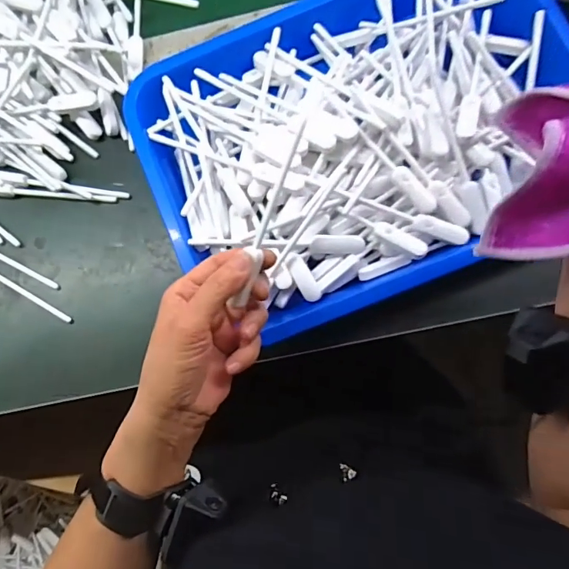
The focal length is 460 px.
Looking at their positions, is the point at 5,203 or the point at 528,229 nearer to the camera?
the point at 528,229

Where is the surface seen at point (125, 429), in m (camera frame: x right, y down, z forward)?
(-0.110, 0.100, 0.299)

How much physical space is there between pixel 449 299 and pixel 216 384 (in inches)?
9.06

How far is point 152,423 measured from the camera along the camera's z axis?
28.8cm

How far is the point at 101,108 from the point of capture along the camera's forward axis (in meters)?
0.431

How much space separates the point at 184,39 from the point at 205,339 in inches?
13.44

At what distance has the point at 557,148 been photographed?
236mm

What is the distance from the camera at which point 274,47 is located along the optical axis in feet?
1.375

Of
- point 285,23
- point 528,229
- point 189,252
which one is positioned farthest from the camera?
point 285,23

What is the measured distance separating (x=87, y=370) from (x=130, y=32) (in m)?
0.334

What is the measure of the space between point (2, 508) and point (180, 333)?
0.669m

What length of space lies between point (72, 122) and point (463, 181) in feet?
1.162

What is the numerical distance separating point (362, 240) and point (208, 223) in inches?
5.10

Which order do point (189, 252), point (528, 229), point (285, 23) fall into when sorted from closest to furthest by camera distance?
point (528, 229)
point (189, 252)
point (285, 23)

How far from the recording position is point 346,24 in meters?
0.446

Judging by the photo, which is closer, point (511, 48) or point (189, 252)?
point (189, 252)

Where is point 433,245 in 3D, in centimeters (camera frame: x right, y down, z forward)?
(12.0, -3.1, 39.8)

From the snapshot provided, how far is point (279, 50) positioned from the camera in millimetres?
421

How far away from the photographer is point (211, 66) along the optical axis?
42.6 centimetres

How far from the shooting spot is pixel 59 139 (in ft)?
1.400

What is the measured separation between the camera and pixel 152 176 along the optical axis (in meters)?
0.391

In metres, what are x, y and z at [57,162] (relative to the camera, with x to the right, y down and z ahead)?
(-0.218, -0.116, 0.424)
